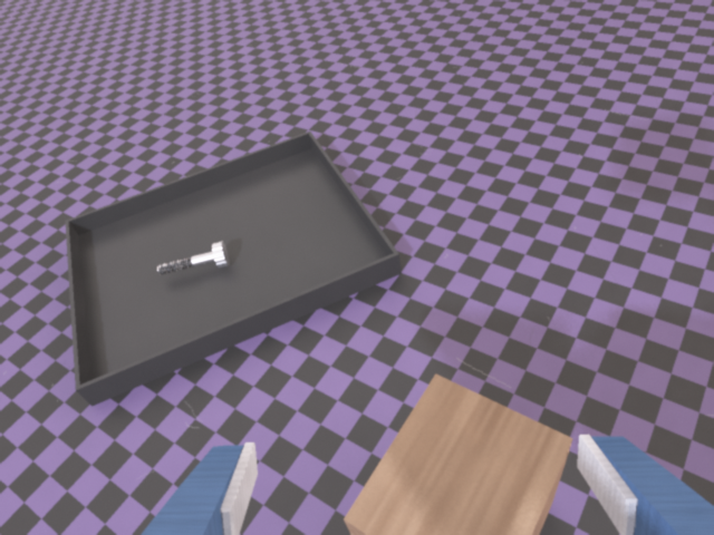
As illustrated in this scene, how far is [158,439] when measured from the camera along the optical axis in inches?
9.75

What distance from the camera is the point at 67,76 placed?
53.4 cm

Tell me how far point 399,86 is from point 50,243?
276 mm

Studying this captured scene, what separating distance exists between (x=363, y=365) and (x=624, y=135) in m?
0.229

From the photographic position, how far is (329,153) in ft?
1.249

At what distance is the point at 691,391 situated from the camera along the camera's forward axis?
0.743ft

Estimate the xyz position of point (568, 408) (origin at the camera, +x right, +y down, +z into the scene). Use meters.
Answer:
(0.089, 0.059, 0.229)

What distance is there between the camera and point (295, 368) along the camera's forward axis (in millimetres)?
263

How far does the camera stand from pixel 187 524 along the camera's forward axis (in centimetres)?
9.5

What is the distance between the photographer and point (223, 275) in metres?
0.309

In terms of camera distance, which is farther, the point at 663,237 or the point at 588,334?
the point at 663,237

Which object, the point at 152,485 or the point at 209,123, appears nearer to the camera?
the point at 152,485

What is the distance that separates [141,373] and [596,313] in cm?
22.1

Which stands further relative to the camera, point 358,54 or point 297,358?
point 358,54

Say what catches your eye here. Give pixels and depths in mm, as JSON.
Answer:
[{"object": "block", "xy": [462, 470], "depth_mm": 164}, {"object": "tray", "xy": [268, 244], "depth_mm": 321}, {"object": "bolt", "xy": [196, 261], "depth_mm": 307}]

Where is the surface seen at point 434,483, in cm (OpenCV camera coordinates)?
(2.3, 6.4, 16.3)

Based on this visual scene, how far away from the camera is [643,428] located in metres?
0.219

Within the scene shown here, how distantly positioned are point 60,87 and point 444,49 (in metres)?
0.361
